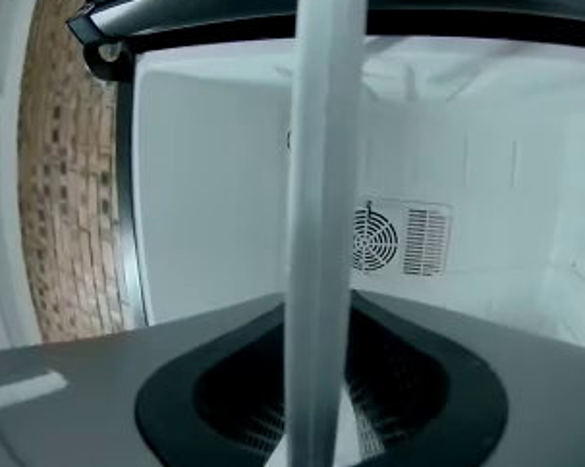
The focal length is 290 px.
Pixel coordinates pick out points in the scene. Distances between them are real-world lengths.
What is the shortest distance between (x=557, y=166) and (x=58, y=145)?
48.43 inches

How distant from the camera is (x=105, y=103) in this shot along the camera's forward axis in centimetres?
68.1

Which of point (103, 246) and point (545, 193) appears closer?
point (545, 193)

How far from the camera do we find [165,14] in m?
0.120

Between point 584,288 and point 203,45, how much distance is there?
1.351 ft

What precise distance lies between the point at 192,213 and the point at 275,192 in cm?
15.3

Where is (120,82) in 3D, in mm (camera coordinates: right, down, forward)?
(-135, -107, 187)

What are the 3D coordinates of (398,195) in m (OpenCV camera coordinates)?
(0.127, -0.042, 0.334)

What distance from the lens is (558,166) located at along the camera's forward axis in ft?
0.822

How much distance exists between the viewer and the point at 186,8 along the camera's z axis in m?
0.114

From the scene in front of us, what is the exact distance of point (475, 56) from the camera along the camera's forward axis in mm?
105

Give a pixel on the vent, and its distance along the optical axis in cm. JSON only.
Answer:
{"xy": [389, 240], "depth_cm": 35.3}

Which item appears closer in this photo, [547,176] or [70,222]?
[547,176]

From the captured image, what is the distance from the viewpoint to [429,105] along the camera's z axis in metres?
0.283

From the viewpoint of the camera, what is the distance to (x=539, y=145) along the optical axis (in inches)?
9.92

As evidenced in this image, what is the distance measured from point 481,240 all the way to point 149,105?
0.371m

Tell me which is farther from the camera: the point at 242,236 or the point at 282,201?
the point at 282,201

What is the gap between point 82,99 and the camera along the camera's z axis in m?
0.719

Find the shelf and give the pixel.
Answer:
(319, 147)
